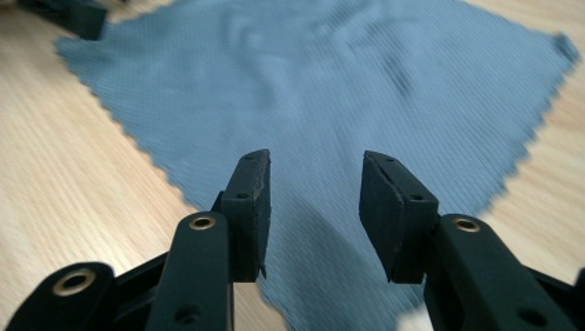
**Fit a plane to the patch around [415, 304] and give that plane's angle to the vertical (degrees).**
90°

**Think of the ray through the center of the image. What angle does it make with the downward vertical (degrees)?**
34°

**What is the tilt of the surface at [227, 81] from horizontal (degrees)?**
0°

